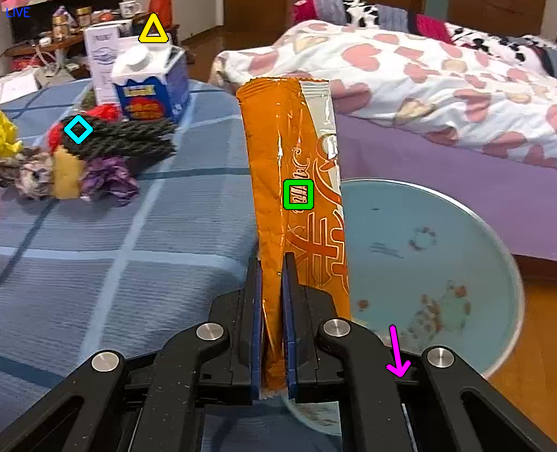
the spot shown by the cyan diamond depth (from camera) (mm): 229
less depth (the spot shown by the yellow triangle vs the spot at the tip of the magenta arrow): spot at the tip of the magenta arrow
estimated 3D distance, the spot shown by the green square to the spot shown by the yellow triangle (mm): 2208
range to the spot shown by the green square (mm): 133
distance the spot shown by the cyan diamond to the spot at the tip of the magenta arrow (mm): 269
